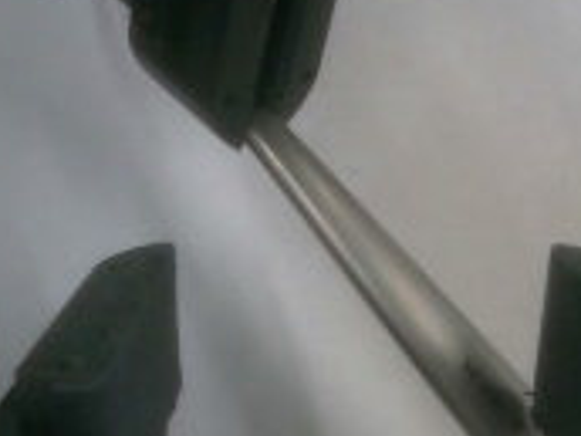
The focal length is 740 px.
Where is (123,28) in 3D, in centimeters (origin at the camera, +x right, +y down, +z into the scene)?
(-4.2, -4.8, 18.8)

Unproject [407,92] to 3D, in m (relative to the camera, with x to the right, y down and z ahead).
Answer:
(0.031, -0.033, 0.196)

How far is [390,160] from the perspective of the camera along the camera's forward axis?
18.4 cm

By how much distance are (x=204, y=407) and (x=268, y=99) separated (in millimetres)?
64

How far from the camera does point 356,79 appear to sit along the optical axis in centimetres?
19.5

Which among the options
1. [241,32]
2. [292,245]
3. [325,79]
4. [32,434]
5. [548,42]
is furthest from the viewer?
[548,42]

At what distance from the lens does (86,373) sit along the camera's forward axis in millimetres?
70

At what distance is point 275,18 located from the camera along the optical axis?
4.59 inches

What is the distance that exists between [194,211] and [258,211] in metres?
0.015

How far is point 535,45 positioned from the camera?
214mm

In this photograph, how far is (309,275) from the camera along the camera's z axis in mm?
165

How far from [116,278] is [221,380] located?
0.217 ft

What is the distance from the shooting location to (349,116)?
188mm

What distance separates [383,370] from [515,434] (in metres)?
0.070

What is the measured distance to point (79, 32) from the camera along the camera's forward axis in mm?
185

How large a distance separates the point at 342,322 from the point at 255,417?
29 millimetres

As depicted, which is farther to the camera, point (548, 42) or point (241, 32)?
point (548, 42)

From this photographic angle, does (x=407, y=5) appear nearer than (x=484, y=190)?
No

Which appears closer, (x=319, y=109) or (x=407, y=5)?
(x=319, y=109)

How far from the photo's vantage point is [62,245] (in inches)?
6.21

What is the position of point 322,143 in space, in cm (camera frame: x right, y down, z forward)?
(0.8, -1.8, 18.3)

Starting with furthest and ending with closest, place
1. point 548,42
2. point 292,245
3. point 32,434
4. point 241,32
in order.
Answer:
point 548,42, point 292,245, point 241,32, point 32,434

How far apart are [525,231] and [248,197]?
69 millimetres
